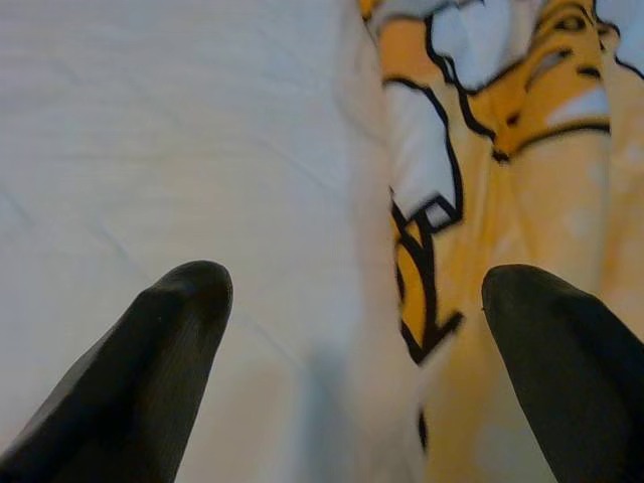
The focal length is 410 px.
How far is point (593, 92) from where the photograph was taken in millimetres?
211

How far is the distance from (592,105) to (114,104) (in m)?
0.31

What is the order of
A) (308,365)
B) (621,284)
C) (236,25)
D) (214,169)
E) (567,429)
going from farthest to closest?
(236,25), (214,169), (308,365), (621,284), (567,429)

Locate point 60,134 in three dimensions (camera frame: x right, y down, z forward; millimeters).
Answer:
(-190, -78, 293)

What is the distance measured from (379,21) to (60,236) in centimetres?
26.7

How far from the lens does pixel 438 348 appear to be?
17.1cm

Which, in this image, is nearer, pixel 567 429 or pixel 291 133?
pixel 567 429

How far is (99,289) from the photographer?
22.8 centimetres

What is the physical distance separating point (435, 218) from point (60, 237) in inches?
8.61

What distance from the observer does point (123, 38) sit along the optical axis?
35.1 cm

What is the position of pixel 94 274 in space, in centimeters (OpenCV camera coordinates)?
(-13.1, 1.8, 23.3)

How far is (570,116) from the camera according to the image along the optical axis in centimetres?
20.6

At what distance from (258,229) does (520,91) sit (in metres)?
0.18

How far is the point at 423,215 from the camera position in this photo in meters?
0.21

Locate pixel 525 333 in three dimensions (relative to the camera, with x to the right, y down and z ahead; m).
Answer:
(0.042, 0.019, 0.085)

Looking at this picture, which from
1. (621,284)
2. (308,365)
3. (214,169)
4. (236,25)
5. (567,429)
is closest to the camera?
(567,429)

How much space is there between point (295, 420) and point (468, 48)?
0.25 metres

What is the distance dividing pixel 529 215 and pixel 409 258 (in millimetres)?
59

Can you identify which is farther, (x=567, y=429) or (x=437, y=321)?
(x=437, y=321)

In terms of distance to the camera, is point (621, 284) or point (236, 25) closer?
point (621, 284)

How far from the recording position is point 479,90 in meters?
0.25

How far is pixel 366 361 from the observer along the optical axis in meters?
0.20

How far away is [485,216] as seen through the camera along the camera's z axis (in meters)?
0.20
